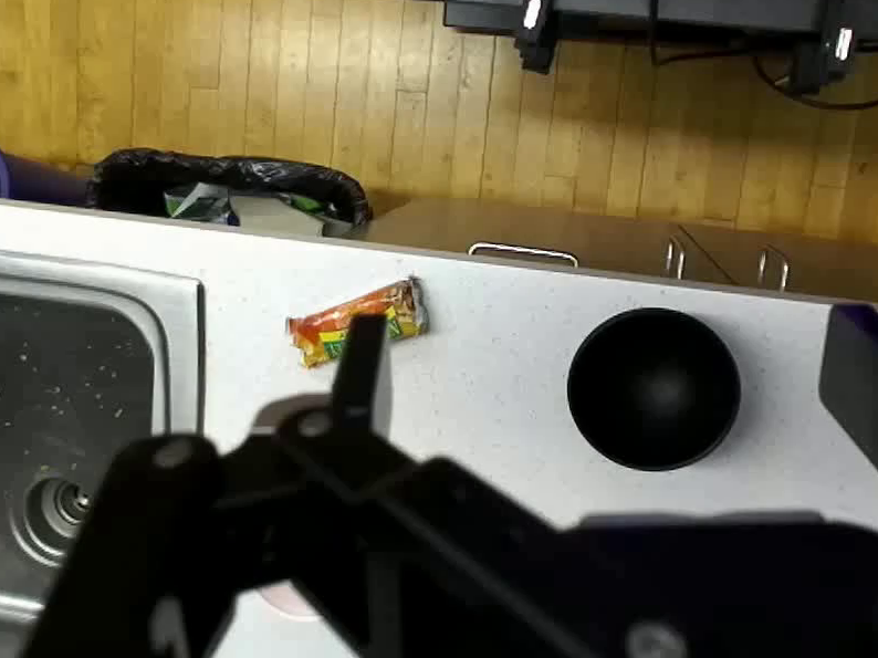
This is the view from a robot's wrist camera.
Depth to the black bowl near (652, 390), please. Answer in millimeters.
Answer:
644 mm.
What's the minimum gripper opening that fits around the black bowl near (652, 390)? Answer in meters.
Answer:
0.128 m.
